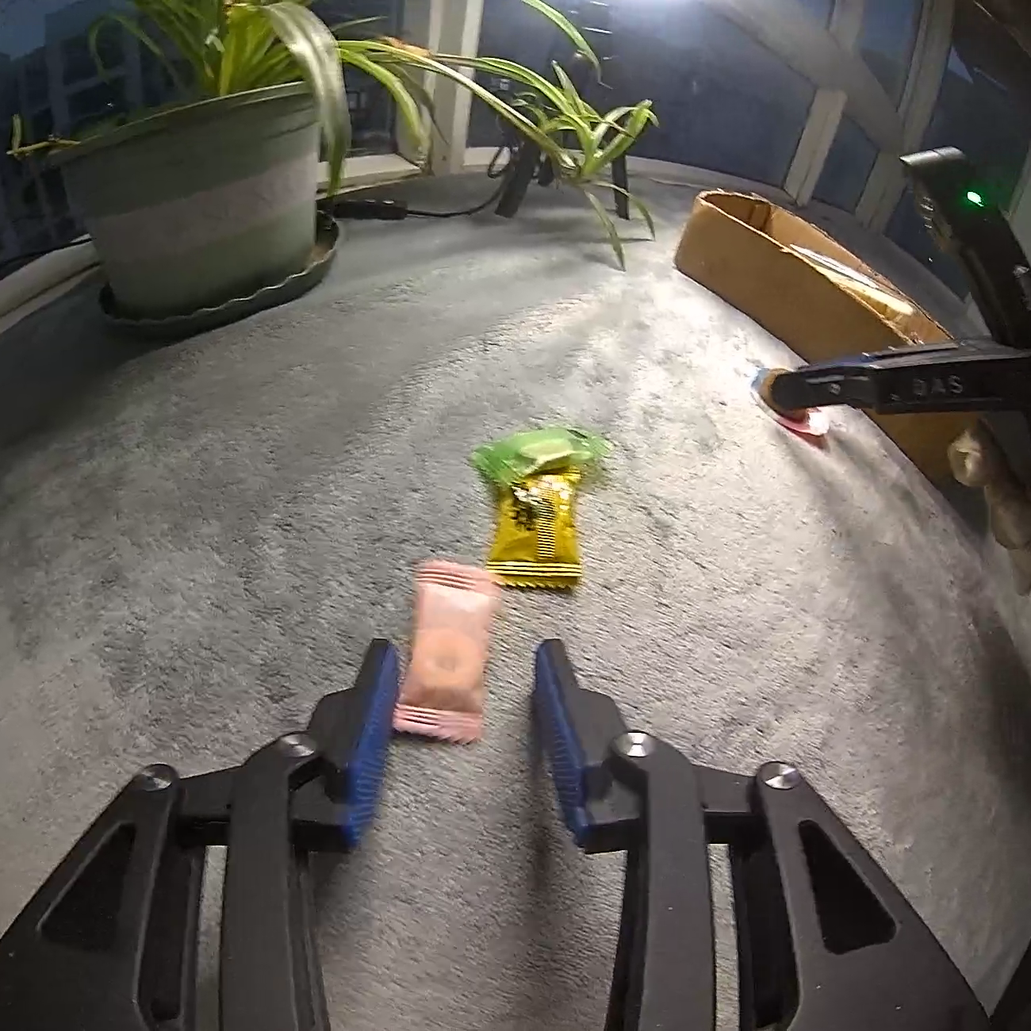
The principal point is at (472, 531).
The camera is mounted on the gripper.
Q1. pos of the pink wrapped biscuit relative to cam, x right, y down, z forward, in m
A1. (-0.006, 0.035, 0.123)

